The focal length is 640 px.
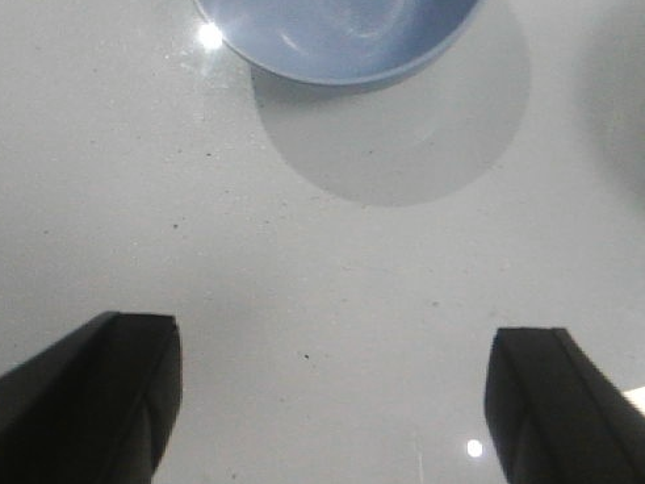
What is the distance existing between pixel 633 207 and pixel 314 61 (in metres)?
0.16

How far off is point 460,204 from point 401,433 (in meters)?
0.10

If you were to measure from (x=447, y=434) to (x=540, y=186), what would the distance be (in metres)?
0.12

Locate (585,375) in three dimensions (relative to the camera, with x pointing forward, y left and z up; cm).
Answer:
(9.5, -3.9, -1.9)

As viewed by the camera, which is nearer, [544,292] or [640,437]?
[640,437]

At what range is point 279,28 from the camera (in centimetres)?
31.4

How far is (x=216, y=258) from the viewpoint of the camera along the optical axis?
0.984 feet

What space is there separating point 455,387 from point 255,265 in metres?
0.10

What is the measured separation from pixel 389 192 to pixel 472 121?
5.2 cm

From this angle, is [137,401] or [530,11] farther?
[530,11]

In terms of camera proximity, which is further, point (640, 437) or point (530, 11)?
point (530, 11)

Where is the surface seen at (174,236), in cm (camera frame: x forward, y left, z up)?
(30.4, 6.9, 0.3)

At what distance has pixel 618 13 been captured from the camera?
30.1 centimetres

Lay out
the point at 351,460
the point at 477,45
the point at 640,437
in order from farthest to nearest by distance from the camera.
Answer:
1. the point at 477,45
2. the point at 351,460
3. the point at 640,437

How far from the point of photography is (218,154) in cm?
30.8

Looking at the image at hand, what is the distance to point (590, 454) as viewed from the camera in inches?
3.14

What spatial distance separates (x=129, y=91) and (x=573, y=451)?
288mm

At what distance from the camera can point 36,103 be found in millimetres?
323

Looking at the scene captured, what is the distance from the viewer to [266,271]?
297mm

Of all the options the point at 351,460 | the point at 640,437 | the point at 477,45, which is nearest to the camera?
the point at 640,437

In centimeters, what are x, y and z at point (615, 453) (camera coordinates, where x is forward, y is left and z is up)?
(8.0, -3.6, -2.6)

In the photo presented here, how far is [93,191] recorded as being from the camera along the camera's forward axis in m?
0.31

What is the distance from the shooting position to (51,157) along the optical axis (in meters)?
0.32
